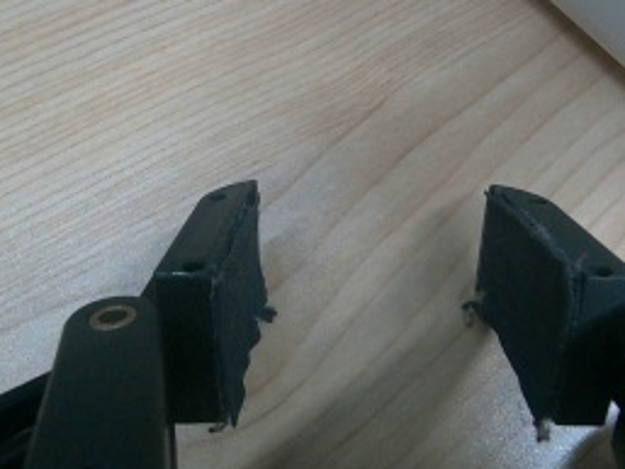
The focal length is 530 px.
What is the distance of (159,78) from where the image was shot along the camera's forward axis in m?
0.129

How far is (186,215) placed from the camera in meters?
0.115

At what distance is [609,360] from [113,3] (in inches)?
5.45

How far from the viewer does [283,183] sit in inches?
4.64

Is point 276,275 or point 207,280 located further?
point 276,275

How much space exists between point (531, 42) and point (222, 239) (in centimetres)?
10.4

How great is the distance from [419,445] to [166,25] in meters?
0.115

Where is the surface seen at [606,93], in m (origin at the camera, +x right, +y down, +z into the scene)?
(0.073, -0.035, 0.128)

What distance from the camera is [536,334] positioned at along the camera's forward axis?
0.256 ft

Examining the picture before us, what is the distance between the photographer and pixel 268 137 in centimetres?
12.2

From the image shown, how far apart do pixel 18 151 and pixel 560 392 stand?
0.119 meters

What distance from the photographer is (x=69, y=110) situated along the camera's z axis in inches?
4.92

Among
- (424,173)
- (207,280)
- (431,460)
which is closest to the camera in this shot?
(207,280)

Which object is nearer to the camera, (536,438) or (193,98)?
(536,438)

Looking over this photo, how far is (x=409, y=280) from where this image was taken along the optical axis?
110 mm

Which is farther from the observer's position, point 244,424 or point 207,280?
point 244,424

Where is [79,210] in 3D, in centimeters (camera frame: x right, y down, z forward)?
(-5.1, -0.5, 11.5)

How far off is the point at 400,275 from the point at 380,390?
2.3cm

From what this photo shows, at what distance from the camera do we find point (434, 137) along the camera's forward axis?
123mm

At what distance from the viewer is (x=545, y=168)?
0.393ft

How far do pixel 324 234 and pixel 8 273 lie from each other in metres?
0.066

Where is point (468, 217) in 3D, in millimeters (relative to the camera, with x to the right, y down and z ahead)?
(34, -4, 115)

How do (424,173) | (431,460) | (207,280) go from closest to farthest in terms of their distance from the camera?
(207,280) < (431,460) < (424,173)
